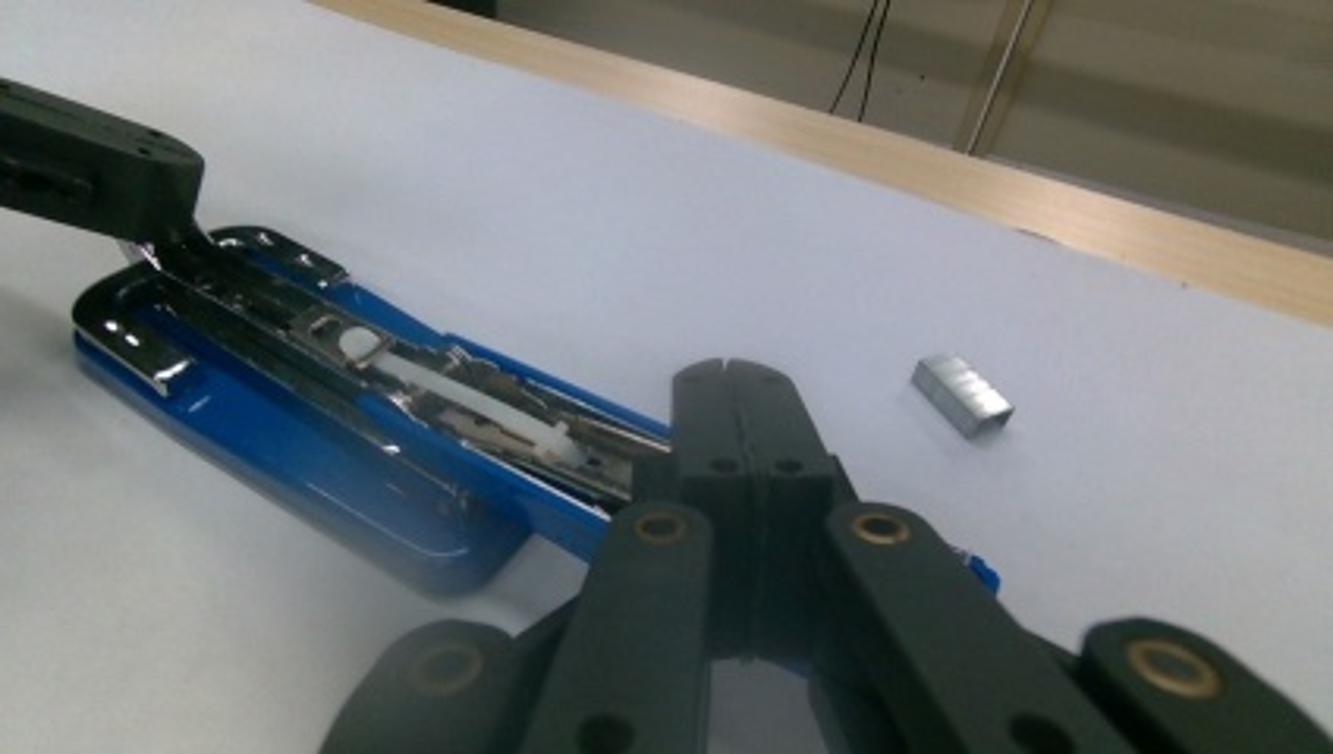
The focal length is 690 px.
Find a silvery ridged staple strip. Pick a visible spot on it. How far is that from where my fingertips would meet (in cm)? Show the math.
Where the fingertips would meet: pixel (719, 415), depth ~ 11.2 cm
Silvery ridged staple strip: pixel (960, 394), depth ~ 17.7 cm
Forward = object depth - fingertip depth = 17.7 - 11.2 = 6.5 cm
Right of the fingertips ~ 6.8 cm
Down from the fingertips ~ -0.2 cm
Straight-line distance = sqrt(forward**2 + right**2 + down**2) = sqrt(6.5**2 + 6.8**2 + (-0.2)**2) = 9.4 cm
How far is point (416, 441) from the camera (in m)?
0.130
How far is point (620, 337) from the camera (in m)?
0.194
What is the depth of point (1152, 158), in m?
1.148
